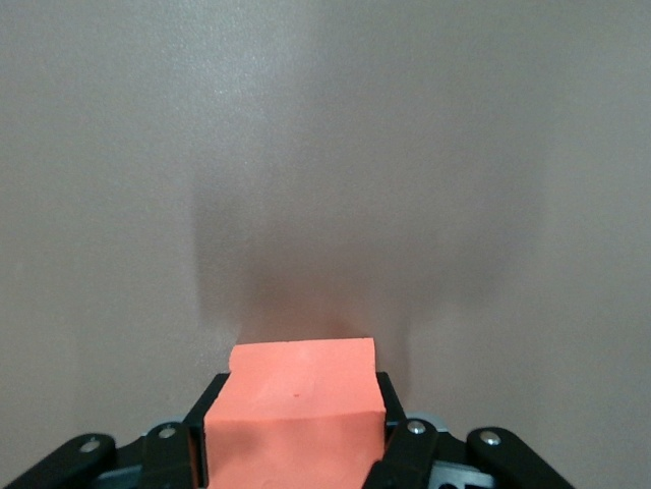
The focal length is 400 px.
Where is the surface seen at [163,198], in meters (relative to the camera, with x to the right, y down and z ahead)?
(-0.068, -0.020, 0.162)

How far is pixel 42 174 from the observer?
0.160 m

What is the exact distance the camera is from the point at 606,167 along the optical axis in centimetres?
16.4

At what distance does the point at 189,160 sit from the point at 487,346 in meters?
0.153

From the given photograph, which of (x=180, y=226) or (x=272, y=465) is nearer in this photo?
(x=272, y=465)

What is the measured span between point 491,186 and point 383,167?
46mm

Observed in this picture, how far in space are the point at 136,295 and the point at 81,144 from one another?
6.6 cm

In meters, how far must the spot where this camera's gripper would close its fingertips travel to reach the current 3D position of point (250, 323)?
0.036

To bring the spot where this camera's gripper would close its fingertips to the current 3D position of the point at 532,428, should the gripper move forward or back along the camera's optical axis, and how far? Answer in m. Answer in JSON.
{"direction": "forward", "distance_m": 0.021}

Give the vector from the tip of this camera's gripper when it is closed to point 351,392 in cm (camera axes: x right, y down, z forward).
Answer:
(1.9, -1.1, -3.4)

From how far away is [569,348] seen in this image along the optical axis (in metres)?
0.178

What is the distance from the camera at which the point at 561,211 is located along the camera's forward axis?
0.167 metres

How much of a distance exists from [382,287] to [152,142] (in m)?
0.113

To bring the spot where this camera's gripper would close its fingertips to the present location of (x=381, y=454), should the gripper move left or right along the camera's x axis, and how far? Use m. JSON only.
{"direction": "right", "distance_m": 0.027}

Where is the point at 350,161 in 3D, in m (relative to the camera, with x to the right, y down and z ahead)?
(0.009, -0.035, 0.162)

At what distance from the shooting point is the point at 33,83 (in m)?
0.154

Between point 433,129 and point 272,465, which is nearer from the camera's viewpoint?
point 272,465

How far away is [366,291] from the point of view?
17.2 cm

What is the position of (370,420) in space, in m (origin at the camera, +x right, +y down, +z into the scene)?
(0.013, 0.052, 0.118)

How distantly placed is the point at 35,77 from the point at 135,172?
52 mm

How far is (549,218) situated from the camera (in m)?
0.168

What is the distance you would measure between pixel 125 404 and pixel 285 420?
102 mm

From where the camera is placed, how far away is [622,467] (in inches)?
7.46

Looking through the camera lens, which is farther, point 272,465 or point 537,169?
point 537,169

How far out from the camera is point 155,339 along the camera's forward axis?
0.566ft
